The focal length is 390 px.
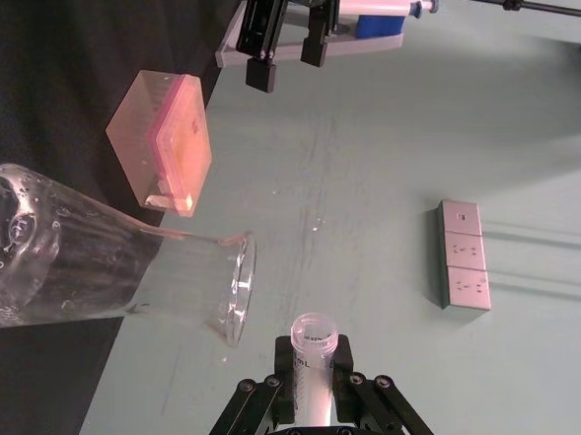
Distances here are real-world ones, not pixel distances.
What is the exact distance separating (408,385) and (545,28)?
1.363 metres

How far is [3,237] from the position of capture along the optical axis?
0.453ft

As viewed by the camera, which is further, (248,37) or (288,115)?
(288,115)

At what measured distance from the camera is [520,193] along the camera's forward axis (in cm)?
97.5

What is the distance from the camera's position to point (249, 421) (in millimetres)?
118

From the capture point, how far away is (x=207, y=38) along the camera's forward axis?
514mm

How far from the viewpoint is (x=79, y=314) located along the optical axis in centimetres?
14.7

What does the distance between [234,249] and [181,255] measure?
2.0 centimetres

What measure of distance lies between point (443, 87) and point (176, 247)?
1.198 metres

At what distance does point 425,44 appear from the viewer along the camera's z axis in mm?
1254

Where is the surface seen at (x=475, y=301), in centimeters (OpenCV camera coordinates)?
(37.5, 17.0, 78.0)

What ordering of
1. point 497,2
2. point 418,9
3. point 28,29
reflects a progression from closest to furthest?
point 28,29 < point 418,9 < point 497,2

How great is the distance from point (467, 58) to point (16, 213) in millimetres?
1379

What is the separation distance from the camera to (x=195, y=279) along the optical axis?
0.135 meters

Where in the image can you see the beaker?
[108,260]

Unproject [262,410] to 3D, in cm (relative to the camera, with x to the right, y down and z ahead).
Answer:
(-0.9, 6.1, 12.3)

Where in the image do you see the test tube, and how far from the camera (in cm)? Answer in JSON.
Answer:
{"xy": [315, 330], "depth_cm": 15.2}

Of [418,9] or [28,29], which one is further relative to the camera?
[418,9]

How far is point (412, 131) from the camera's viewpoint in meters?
1.052
